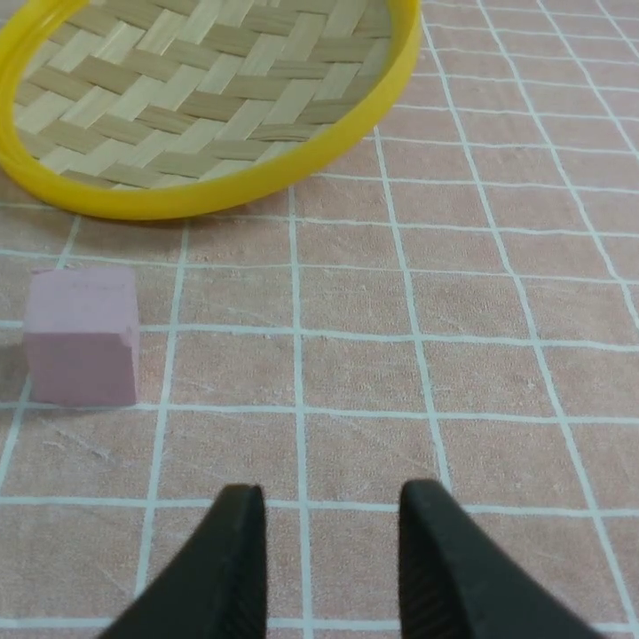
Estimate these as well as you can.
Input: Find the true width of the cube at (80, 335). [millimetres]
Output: About 35 mm
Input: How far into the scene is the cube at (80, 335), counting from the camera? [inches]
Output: About 10.0 in
